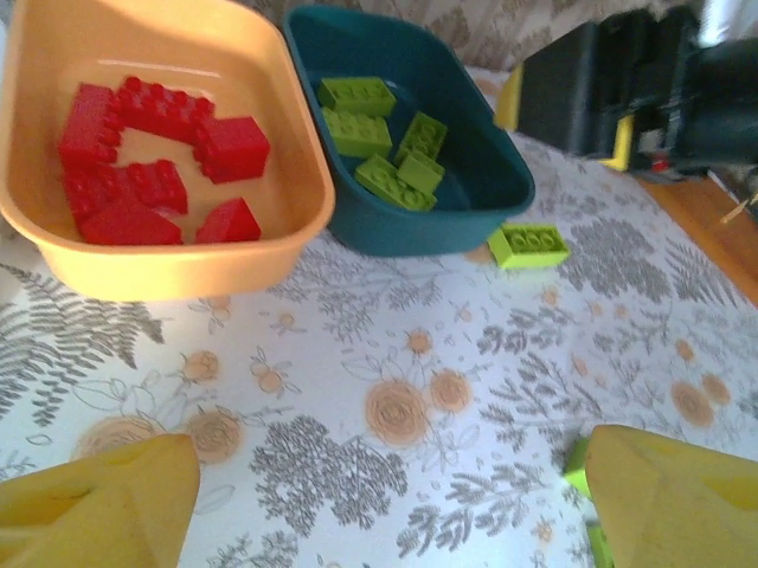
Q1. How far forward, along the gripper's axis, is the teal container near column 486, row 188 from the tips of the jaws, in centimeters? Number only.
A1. 31.7

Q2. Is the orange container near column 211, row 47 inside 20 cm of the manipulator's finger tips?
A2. No.

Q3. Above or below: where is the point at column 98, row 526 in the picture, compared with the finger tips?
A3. Below.

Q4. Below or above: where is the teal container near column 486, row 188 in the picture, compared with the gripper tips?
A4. Above.

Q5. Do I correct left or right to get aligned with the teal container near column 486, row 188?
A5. right

